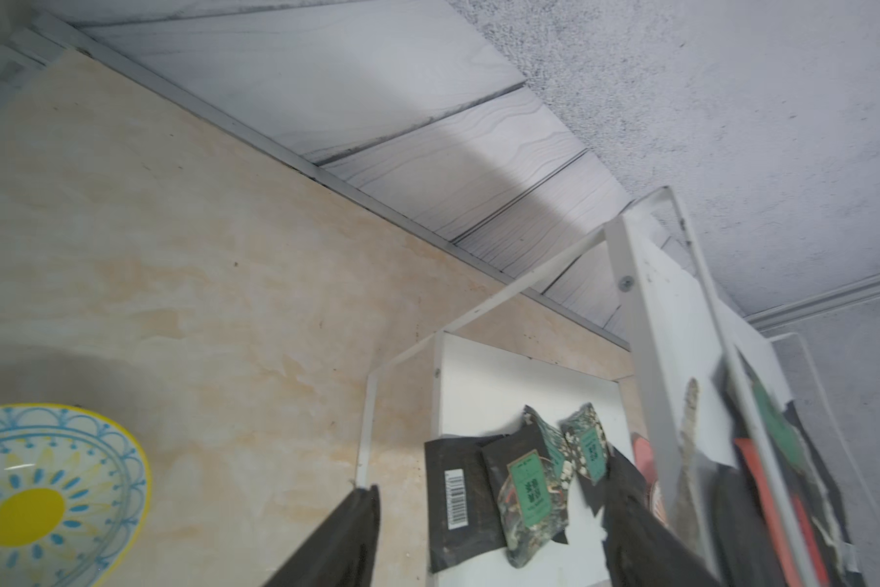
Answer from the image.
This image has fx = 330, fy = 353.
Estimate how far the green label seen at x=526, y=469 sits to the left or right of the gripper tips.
0.038 m right

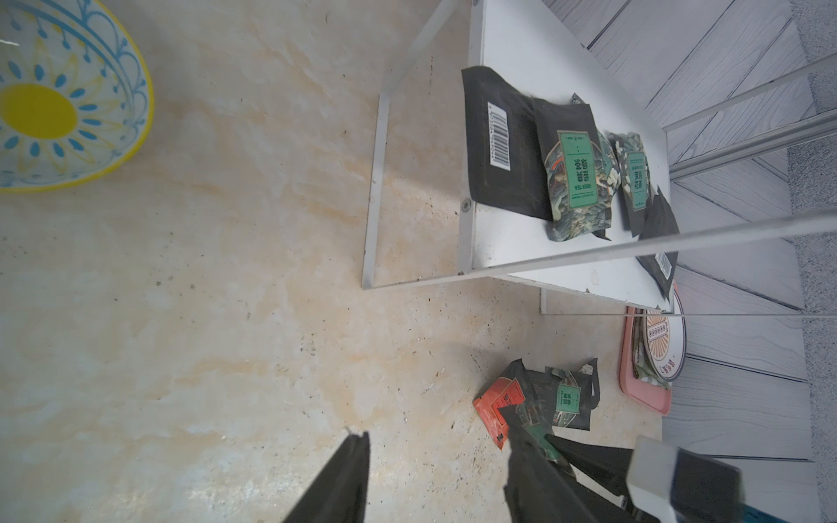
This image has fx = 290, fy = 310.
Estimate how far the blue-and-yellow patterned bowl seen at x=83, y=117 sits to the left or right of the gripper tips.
0.220 m left

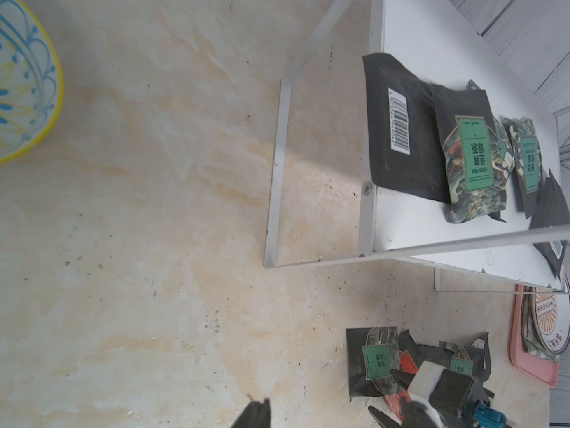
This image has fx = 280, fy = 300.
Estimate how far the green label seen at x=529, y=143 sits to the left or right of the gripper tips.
0.193 m right

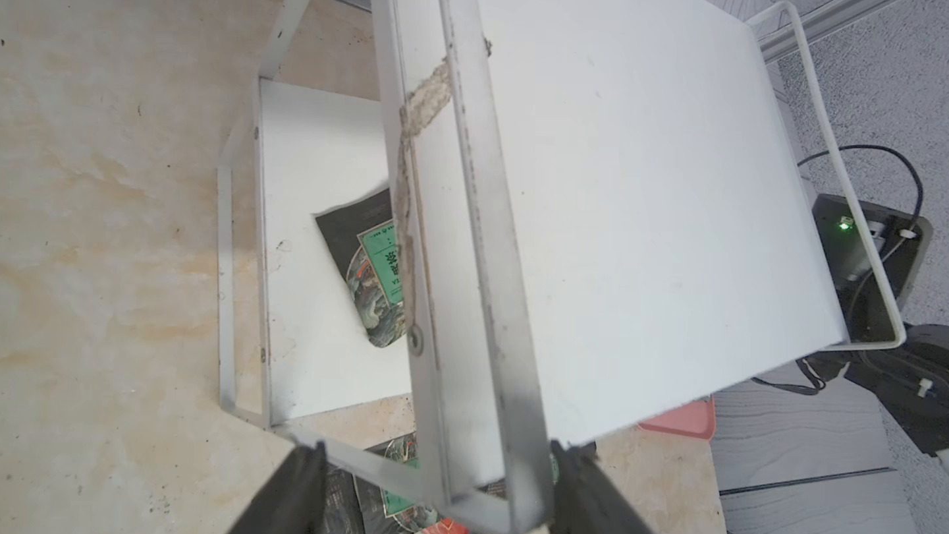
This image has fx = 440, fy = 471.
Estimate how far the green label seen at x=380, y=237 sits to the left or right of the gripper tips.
0.029 m left

